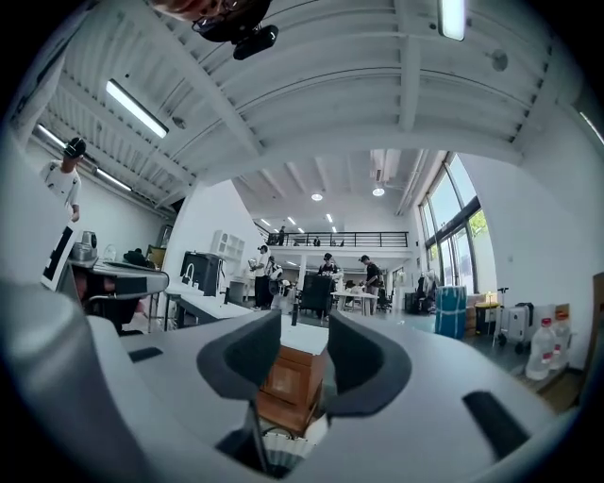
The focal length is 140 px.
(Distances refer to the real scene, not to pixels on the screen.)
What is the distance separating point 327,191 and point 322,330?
7.349 m

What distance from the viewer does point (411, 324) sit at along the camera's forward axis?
2800 millimetres

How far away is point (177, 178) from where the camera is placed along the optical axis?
2619mm

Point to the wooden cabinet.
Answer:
(293, 376)

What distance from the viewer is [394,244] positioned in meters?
6.182

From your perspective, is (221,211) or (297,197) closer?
(221,211)

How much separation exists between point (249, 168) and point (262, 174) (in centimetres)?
516.9

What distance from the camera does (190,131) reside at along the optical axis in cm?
146.5

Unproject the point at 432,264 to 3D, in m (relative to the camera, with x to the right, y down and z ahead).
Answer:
(4.807, 0.881, 4.275)

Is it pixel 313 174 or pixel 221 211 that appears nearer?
pixel 221 211

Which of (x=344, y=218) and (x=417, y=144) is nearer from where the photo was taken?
(x=417, y=144)

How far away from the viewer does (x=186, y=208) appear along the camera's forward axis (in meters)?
2.168

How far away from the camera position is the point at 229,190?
3.946 metres

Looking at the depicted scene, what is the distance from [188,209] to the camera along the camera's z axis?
2206mm

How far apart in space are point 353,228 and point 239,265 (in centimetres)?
543.5

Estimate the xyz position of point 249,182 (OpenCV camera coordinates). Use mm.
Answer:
(-2991, -3177, 7094)

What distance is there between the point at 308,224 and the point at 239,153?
612.5cm

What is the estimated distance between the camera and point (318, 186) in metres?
7.335
